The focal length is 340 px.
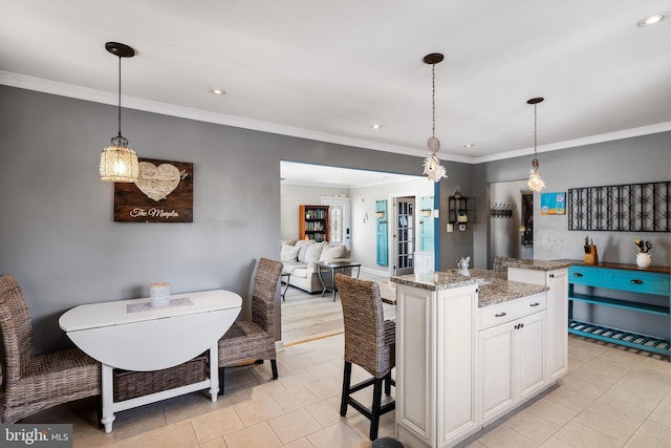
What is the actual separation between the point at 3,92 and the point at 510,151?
17.8 feet

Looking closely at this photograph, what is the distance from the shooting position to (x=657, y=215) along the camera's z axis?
3631mm

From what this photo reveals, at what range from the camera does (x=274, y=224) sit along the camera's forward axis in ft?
11.6

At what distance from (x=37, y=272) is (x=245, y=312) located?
64.9 inches

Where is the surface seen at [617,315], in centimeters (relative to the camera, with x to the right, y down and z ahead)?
(329, 107, 398)

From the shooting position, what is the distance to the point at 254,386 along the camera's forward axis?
282cm

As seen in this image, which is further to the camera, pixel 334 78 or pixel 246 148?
pixel 246 148

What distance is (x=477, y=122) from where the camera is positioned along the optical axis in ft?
11.3

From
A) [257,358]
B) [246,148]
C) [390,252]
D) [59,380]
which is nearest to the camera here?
[59,380]

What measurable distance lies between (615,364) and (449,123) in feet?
9.17

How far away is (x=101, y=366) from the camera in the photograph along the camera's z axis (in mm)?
2215

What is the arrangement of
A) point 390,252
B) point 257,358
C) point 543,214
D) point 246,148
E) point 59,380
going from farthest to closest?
point 390,252, point 543,214, point 246,148, point 257,358, point 59,380

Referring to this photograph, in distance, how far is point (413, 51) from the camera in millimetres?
2035

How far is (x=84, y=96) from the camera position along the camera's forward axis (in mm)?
2633

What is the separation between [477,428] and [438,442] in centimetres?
37

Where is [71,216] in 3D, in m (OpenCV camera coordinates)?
(-2.01, -0.06, 2.60)

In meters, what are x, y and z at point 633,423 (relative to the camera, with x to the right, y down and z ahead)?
(2.00, 1.33, 2.28)

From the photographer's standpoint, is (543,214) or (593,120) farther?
(543,214)

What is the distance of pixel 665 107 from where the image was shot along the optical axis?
3.04m

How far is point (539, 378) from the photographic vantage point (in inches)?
98.7

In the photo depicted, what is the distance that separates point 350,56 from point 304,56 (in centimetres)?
29

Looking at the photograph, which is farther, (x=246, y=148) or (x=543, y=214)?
(x=543, y=214)

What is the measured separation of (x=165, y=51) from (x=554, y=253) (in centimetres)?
483
